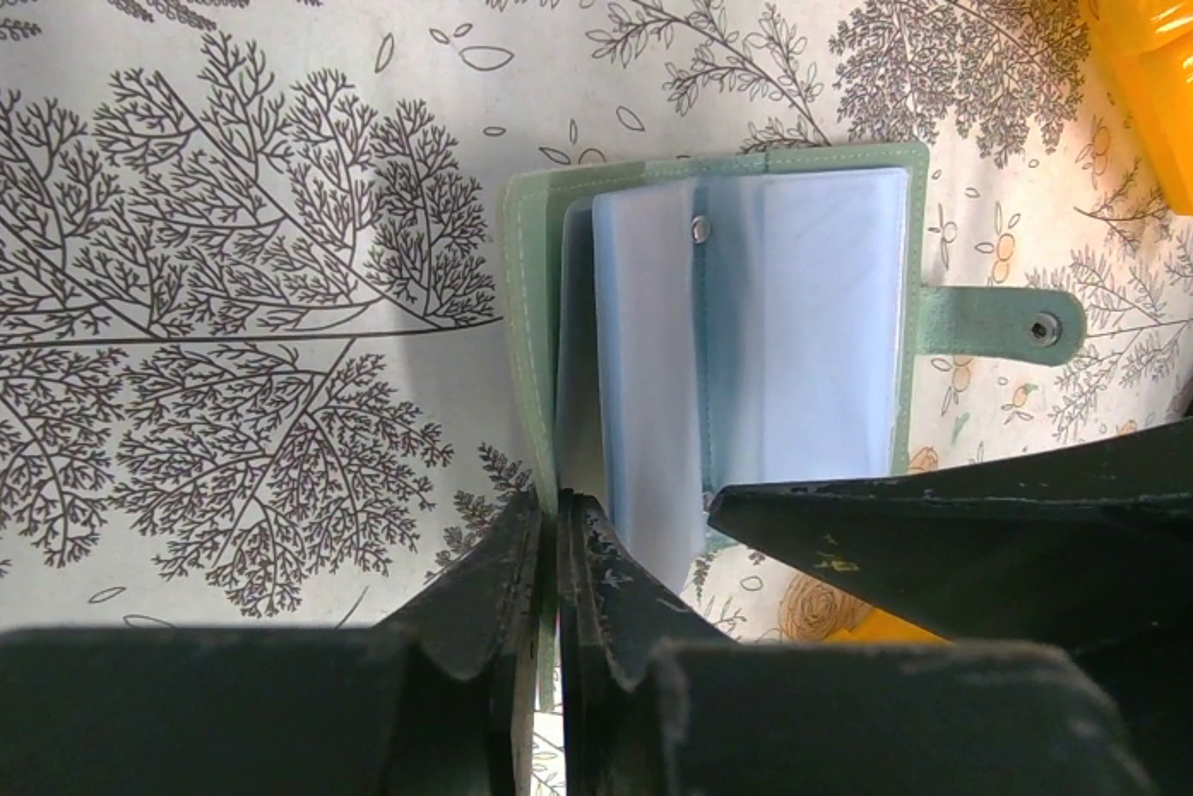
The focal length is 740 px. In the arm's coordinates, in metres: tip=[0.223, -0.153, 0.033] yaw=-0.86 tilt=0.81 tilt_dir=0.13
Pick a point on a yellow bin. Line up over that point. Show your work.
Yellow bin: at (1188, 55)
Where the gripper would land: (503, 480)
Error right in the image ≈ 0.192 m
Error up in the image ≈ 0.105 m
Image right, in the arm's axes = (cos(yaw), sin(yaw)) = (cos(-0.86), sin(-0.86)) = (0.652, -0.758)
Image up, in the arm's axes = (-sin(yaw), cos(yaw)) = (0.758, 0.652)
Move = error right * image right + error up * image up = 0.192 * (0.652, -0.758) + 0.105 * (0.758, 0.652) = (0.205, -0.077) m
New position = tip + move = (0.223, -0.153) + (0.205, -0.077) = (0.428, -0.230) m
Length of the move = sqrt(0.205^2 + (-0.077)^2) = 0.219 m
Already lined up (within 0.02 m)? 0.219 >= 0.02, so no
